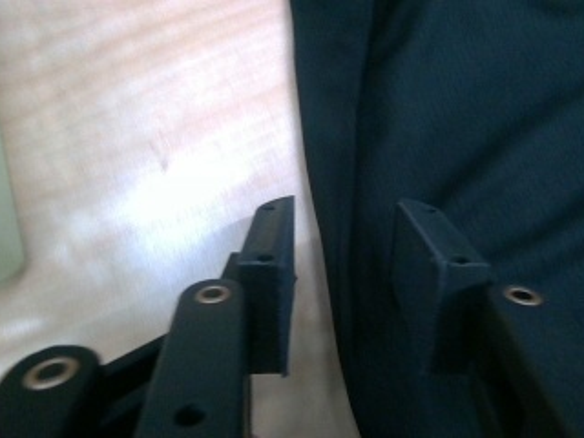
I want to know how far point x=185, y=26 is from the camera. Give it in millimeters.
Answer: Somewhere near 147 mm.
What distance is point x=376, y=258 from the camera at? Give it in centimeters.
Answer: It's 10.2 cm away.
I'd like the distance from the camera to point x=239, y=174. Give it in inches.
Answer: Its depth is about 4.8 in.
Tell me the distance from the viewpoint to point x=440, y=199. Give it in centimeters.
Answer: 11.7 cm from the camera.
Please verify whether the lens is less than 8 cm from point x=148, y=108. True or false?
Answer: False.
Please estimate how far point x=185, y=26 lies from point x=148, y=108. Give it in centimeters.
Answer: About 3.9 cm apart.
